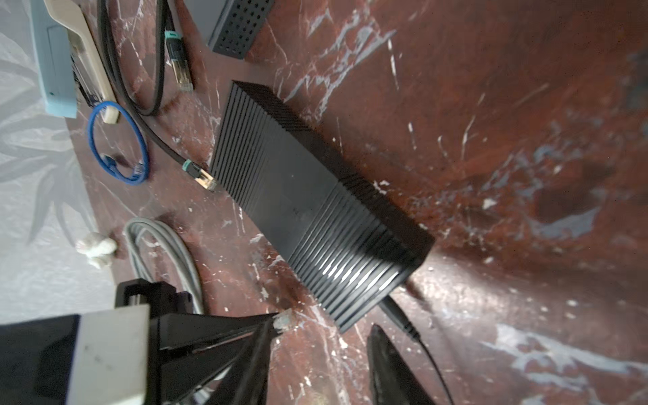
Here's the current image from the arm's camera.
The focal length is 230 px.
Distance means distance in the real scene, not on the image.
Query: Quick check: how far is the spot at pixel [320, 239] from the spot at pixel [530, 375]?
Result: 11.3 centimeters.
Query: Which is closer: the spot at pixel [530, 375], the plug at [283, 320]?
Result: The spot at pixel [530, 375].
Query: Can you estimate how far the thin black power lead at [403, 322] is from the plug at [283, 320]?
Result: 9.2 centimeters.
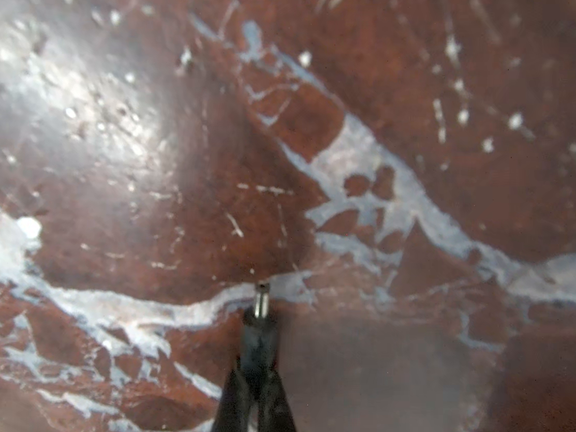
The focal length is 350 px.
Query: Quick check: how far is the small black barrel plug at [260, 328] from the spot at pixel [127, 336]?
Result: 3.5 centimeters.
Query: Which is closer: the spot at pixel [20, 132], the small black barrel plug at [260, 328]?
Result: The spot at pixel [20, 132].
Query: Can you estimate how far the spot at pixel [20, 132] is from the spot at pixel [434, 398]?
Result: 11.9 centimeters.
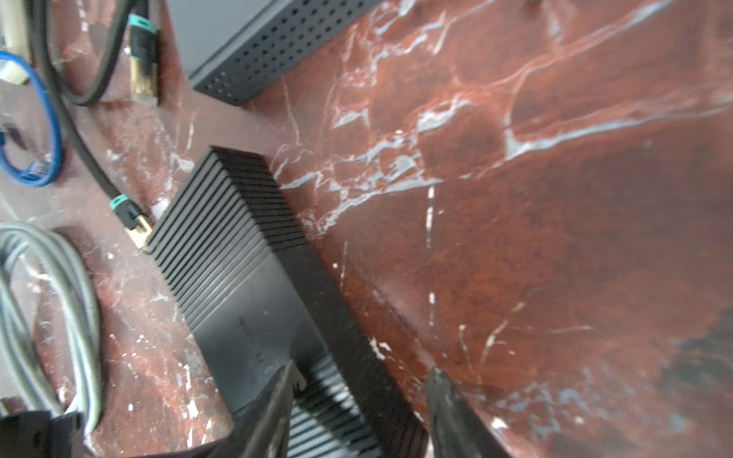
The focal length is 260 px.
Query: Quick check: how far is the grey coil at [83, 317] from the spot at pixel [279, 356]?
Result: 22.0 centimeters.
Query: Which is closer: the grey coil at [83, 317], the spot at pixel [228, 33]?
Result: The spot at pixel [228, 33].
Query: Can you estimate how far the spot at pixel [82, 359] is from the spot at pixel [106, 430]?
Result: 7.4 centimeters.
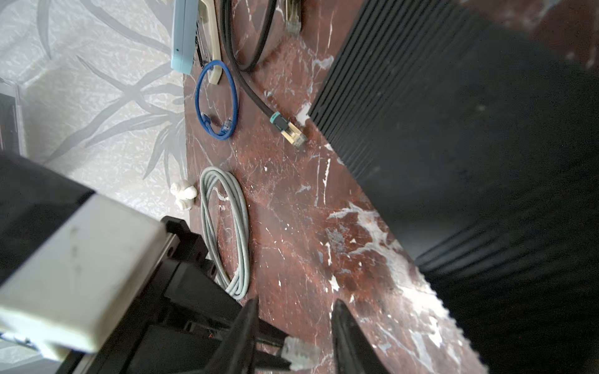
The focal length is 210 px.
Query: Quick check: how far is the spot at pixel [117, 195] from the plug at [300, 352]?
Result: 69.2 centimeters.
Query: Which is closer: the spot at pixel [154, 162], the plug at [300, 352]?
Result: The plug at [300, 352].
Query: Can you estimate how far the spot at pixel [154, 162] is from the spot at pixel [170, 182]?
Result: 6.9 centimeters.
